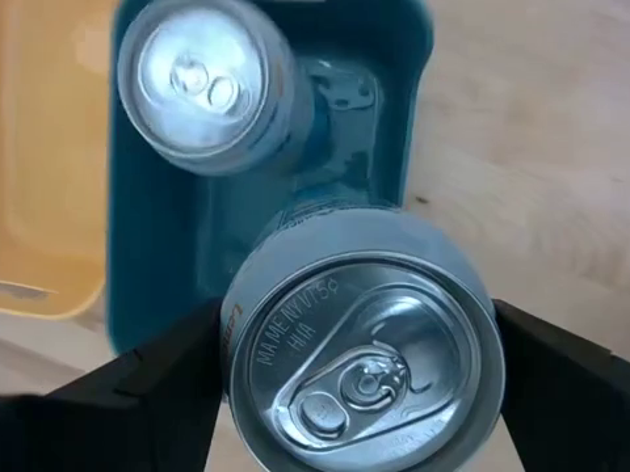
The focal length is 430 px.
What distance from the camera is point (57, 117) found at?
284mm

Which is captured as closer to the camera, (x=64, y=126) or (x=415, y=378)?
(x=415, y=378)

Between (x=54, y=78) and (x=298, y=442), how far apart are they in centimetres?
29.7

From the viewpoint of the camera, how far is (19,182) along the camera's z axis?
0.294 metres

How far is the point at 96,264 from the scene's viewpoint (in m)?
0.292

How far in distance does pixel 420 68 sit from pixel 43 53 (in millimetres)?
244

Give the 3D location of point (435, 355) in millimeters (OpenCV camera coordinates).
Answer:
(24, 24, 83)

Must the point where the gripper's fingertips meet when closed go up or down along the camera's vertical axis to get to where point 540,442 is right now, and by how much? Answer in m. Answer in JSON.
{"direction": "down", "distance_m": 0.020}

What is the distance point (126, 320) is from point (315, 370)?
0.519 ft

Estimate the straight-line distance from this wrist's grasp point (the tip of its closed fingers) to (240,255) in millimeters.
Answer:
179

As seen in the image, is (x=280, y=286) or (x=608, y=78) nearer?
(x=280, y=286)

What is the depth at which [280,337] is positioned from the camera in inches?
3.23

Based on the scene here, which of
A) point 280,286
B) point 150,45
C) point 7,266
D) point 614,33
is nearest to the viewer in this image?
point 280,286

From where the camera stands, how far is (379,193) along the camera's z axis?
256 millimetres

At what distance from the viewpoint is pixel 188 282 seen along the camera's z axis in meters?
0.255

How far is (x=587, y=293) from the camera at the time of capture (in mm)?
254

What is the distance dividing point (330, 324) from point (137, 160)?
0.159 meters

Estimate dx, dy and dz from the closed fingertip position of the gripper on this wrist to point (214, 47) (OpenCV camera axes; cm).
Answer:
(-4.4, -8.1, 3.0)

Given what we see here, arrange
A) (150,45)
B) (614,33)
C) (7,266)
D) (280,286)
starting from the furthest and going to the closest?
(7,266), (614,33), (150,45), (280,286)

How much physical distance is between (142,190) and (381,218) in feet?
0.510

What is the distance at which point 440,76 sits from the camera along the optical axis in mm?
248

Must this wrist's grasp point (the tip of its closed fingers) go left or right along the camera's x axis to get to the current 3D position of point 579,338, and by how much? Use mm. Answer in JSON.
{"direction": "right", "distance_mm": 40}

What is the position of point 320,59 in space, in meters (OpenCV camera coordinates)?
(0.003, -0.102, 0.247)

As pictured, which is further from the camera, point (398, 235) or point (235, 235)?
point (235, 235)

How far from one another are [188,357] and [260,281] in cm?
2.0

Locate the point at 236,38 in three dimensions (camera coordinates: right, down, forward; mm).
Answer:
(-25, -64, 139)

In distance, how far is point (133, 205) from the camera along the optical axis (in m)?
0.204
